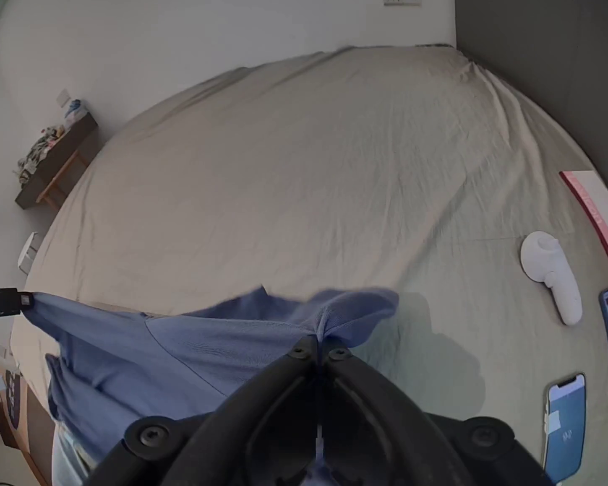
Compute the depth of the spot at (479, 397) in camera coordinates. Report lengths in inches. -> 6.7 in
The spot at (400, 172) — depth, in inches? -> 14.0 in
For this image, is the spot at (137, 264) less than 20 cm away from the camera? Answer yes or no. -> no
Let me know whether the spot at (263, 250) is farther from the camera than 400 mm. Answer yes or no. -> no
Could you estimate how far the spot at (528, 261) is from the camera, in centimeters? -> 21.6 cm
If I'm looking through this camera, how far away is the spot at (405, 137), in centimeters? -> 40.2 cm
